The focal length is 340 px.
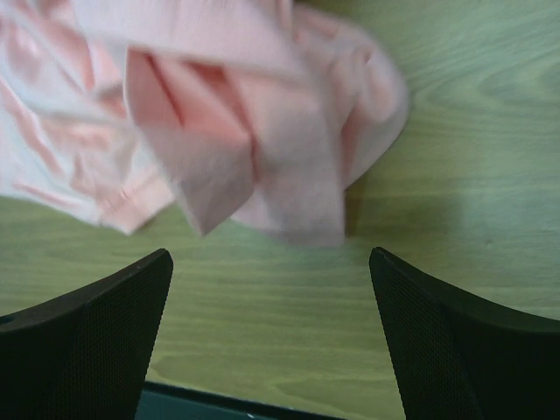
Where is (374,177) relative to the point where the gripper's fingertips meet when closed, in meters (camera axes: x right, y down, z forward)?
(0.051, -0.037, 0.021)

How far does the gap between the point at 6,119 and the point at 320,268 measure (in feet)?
0.826

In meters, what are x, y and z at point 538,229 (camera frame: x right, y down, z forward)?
(0.113, 0.008, 0.150)

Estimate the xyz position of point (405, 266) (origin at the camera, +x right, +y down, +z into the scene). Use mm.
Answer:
(43, 19, 119)

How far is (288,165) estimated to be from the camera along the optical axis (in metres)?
0.136

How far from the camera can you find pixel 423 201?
0.540 feet

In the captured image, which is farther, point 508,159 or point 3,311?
point 3,311

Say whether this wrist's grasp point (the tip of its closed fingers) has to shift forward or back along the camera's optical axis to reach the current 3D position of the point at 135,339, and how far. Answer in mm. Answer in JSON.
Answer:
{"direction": "back", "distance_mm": 36}

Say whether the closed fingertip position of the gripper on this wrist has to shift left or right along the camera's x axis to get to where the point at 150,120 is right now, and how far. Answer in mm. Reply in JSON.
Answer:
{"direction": "left", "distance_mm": 40}

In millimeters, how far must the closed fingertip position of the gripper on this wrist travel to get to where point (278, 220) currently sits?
23

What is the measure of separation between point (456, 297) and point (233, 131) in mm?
91

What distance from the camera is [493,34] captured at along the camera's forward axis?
5.40 inches

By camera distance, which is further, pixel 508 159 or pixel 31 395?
pixel 508 159

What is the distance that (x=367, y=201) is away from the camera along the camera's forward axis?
174 millimetres

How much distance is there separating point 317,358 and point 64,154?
0.213 meters

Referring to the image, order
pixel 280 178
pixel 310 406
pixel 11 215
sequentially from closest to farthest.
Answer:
pixel 280 178
pixel 310 406
pixel 11 215

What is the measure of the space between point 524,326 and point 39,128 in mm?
286

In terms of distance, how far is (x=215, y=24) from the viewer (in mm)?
101

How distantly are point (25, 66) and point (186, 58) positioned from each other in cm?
17.4

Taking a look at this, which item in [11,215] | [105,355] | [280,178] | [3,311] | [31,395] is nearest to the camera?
[31,395]

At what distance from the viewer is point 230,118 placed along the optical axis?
0.126m

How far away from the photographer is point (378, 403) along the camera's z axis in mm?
205

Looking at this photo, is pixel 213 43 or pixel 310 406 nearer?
pixel 213 43

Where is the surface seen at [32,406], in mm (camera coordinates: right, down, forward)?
(-51, 40, 70)

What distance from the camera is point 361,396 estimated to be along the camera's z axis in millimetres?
207

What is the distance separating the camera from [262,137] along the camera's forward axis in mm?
127

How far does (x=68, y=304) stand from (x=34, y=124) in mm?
212
